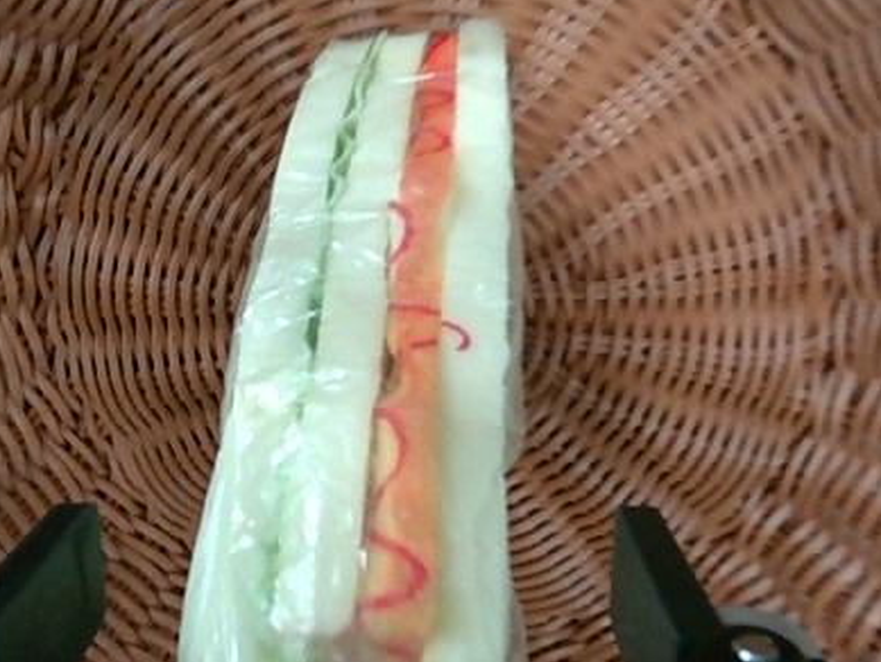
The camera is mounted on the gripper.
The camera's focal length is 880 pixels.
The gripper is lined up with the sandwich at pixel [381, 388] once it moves 4 mm right and 27 mm up.
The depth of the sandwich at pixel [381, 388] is 153 mm.
